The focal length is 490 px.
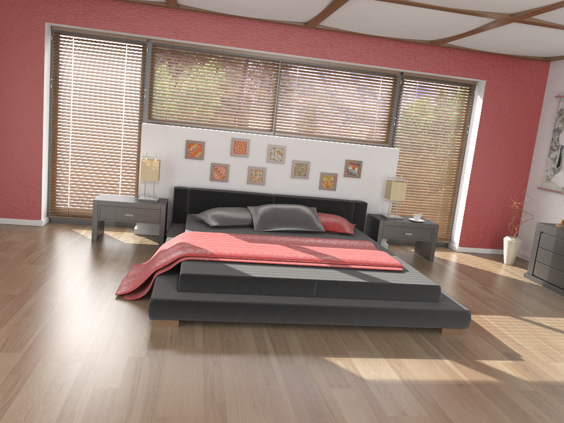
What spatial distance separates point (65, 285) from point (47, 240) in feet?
4.32

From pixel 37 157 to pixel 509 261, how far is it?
5384 millimetres

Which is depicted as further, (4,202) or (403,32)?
(4,202)

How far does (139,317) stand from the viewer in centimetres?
318

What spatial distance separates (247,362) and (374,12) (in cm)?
308

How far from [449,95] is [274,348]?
4298mm

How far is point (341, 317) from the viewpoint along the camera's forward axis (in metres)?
3.24

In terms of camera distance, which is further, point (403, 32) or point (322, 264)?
point (403, 32)

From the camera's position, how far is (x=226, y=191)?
5.27 meters

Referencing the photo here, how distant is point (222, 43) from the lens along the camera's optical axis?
5229 mm

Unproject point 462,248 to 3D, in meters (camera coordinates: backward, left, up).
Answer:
(-6.14, -2.27, -0.46)

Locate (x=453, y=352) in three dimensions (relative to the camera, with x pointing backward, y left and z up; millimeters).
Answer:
(-3147, -1106, -907)

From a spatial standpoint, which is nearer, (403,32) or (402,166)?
(403,32)

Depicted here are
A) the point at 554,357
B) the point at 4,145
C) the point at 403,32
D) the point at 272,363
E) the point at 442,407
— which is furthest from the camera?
the point at 4,145

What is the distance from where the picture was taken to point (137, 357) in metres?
2.66

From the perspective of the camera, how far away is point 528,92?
19.4ft

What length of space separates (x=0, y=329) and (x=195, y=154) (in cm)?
288

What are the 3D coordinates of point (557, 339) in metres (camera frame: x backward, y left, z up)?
(-3.56, -2.01, -0.93)

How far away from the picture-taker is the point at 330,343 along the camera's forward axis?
10.1 feet

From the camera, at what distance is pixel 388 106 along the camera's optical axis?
230 inches

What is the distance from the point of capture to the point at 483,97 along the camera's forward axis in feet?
19.1

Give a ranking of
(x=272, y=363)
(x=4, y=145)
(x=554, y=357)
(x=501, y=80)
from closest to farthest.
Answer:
1. (x=272, y=363)
2. (x=554, y=357)
3. (x=4, y=145)
4. (x=501, y=80)

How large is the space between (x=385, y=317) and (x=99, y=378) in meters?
1.83
